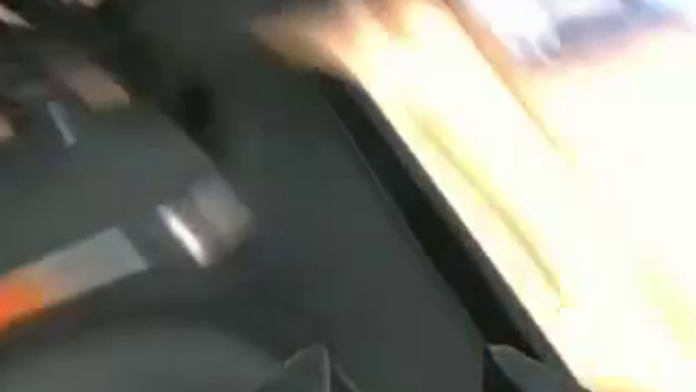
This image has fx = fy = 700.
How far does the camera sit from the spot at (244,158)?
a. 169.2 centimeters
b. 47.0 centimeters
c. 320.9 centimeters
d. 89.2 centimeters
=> b. 47.0 centimeters
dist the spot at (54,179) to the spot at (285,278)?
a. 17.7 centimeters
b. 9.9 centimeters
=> a. 17.7 centimeters
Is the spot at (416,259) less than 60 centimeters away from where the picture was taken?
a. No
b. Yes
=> b. Yes
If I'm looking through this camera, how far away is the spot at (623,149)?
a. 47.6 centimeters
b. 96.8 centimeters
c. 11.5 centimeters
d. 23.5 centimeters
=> a. 47.6 centimeters
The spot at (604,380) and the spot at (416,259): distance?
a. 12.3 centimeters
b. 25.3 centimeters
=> a. 12.3 centimeters
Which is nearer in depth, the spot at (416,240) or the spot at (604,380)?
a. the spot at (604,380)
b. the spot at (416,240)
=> a. the spot at (604,380)
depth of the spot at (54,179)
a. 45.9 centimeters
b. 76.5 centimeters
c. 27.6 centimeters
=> a. 45.9 centimeters
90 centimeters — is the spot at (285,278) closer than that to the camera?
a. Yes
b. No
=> a. Yes
